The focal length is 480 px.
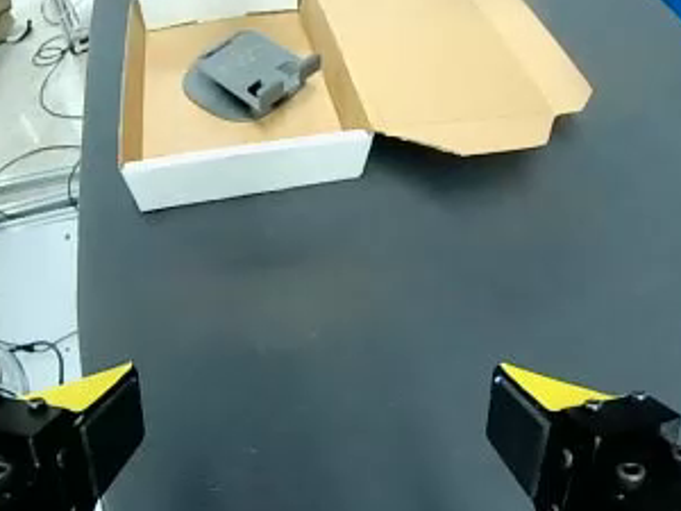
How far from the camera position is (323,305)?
0.252 metres

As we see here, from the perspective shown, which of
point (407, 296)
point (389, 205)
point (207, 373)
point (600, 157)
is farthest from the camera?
point (600, 157)

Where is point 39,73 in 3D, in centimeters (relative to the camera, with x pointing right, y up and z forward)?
(-109.3, 63.8, 139.3)

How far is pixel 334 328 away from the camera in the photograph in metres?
0.246

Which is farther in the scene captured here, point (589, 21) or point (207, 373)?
point (589, 21)

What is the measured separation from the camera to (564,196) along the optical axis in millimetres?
299

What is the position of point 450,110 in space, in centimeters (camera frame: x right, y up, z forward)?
(6.9, 8.9, 28.2)

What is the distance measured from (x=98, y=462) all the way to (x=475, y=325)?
208 millimetres

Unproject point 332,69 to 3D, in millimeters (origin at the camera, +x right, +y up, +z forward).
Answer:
(-5, 131, 319)

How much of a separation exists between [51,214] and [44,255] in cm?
14.7

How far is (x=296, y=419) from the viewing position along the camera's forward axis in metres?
0.223

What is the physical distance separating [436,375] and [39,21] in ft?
7.017

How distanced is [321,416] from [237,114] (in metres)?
0.204

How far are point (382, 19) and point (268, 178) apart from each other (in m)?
0.156

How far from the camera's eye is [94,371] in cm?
22.3

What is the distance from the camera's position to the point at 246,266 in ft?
0.851

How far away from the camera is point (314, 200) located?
283 mm

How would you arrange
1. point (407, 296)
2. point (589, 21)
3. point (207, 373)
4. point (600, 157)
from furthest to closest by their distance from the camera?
point (589, 21)
point (600, 157)
point (407, 296)
point (207, 373)

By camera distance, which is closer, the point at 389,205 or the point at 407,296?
the point at 407,296

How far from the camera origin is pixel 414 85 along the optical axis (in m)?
0.290

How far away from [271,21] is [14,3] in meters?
2.191

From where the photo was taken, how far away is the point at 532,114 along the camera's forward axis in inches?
11.21

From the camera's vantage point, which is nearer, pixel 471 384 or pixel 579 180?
pixel 471 384
